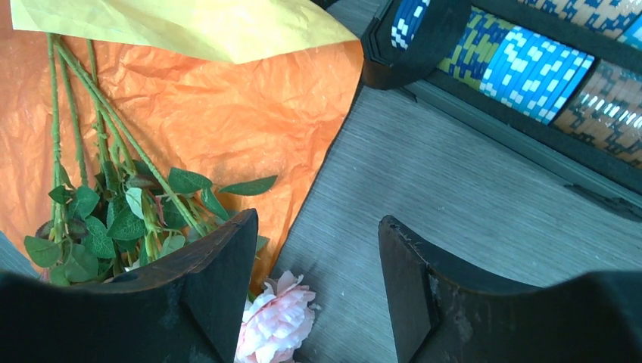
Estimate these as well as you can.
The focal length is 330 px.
With x growing to the right, is centre_x minus the long green stem at x=99, y=97's x less than zero?
no

To drag the long green stem at x=99, y=97 toward the centre of the photo, which way should it be pulled, left or right?
right

In which direction, right or left, would the thin green stem at x=63, y=63 travel across the frame if it were taken away from the middle?
left

Is it false that the thin green stem at x=63, y=63 sits right of the photo's centre?
yes

